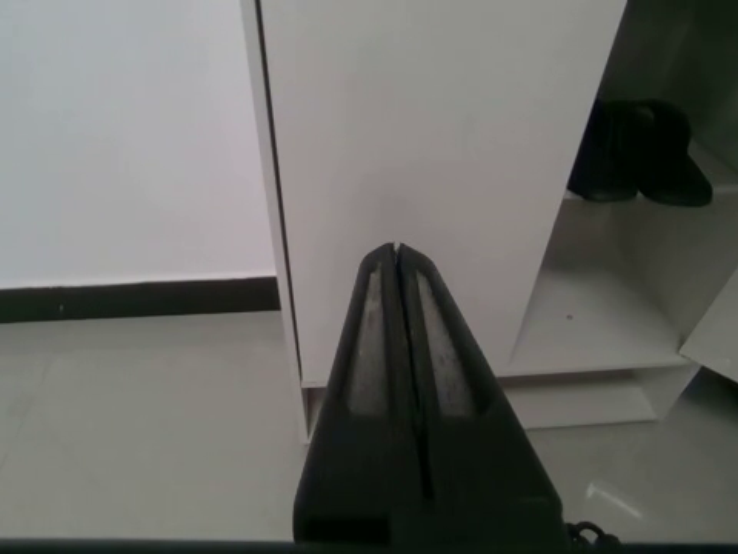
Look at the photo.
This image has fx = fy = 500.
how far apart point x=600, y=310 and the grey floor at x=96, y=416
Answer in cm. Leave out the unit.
79.1
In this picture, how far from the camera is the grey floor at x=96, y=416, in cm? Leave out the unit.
77.7
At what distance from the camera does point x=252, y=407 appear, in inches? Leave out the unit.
31.3
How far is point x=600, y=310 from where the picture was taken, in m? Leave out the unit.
0.755
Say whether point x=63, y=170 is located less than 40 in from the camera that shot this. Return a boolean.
True
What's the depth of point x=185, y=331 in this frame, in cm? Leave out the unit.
89.7
